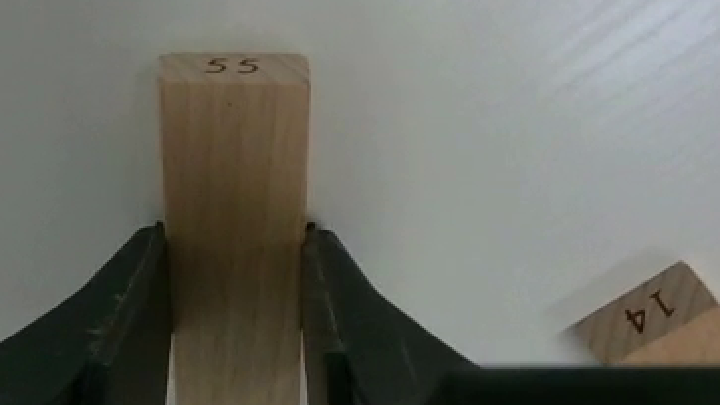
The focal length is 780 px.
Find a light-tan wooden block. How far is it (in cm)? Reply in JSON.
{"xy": [233, 108], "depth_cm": 12.3}
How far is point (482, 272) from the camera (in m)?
0.152
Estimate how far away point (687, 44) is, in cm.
13.1
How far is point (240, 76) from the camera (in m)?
0.123
